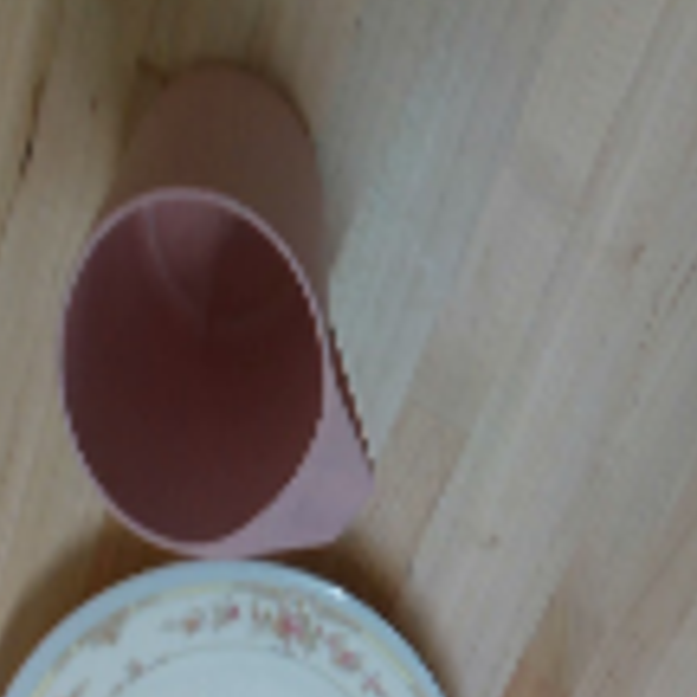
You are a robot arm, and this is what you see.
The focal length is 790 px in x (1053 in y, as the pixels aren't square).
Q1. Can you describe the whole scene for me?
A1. A pink cup with a dark reddish interior is seen from above, with a flat, angular part sticking out from its side. Just below it is part of a white plate with a bluish rim and a floral pattern, cut off by the edge of the photo. Both are on pale wood, and the image is a little blurry.

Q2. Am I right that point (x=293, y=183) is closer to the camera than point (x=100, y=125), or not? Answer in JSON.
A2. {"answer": true}

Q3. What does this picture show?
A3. It shows an empty-looking pink cup seen from above, next to a floral-patterned plate on a wooden surface.

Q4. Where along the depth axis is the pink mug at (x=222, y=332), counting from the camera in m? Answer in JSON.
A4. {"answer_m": 0.333}

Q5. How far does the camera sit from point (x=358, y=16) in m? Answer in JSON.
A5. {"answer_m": 0.304}

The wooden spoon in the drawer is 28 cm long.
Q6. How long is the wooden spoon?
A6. The wooden spoon is 28 cm long.

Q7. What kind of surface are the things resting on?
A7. They are on a light wooden surface with visible grain.

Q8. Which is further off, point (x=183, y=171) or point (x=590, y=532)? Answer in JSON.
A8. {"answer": "point (x=590, y=532)"}

